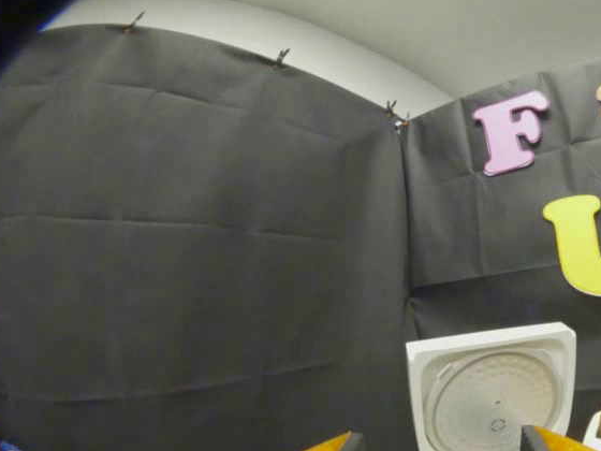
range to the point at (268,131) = 42 inches
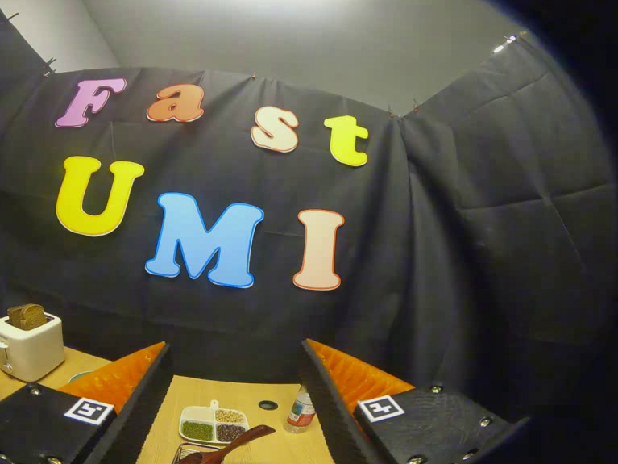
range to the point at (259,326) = 32 inches
